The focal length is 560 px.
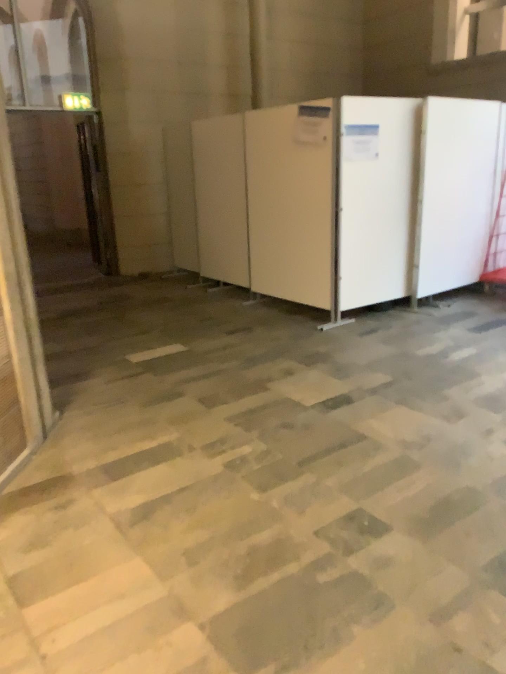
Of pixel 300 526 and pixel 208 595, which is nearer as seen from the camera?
pixel 208 595

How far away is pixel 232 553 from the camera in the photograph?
7.10 feet

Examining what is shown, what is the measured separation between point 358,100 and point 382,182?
73 centimetres

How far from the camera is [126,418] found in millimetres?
3363

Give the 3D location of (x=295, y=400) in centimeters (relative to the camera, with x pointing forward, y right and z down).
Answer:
(354, 28, 45)

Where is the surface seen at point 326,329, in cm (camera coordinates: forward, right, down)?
(490, 66, 0)

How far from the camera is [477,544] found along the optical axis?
215 centimetres

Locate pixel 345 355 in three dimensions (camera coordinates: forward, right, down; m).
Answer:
(4.26, 0.71, 0.20)

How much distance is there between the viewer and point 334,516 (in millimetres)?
2355

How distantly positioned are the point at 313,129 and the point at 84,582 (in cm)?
399

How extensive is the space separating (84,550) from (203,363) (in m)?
2.15

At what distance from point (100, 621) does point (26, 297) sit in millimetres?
1672

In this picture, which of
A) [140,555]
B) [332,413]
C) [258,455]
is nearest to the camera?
[140,555]

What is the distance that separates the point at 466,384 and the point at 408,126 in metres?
2.56

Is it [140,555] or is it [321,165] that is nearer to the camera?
[140,555]

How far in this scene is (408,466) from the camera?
2711mm

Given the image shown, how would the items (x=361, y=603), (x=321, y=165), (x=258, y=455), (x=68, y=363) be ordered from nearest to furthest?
1. (x=361, y=603)
2. (x=258, y=455)
3. (x=68, y=363)
4. (x=321, y=165)

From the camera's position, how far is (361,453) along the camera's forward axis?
2.86 metres

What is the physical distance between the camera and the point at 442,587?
194 centimetres

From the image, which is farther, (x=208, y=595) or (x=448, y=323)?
(x=448, y=323)

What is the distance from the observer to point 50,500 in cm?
255

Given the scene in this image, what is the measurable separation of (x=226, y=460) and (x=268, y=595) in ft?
3.15

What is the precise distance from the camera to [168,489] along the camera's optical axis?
2602 mm
